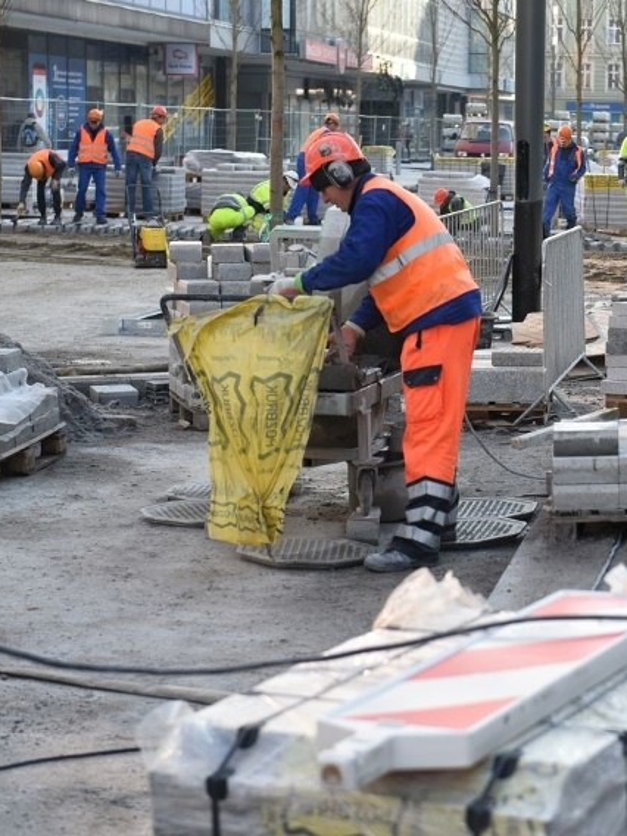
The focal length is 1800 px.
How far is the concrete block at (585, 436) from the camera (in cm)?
834.4
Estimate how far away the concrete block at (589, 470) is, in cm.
832.0
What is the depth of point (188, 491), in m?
10.078
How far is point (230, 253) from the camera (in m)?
12.828
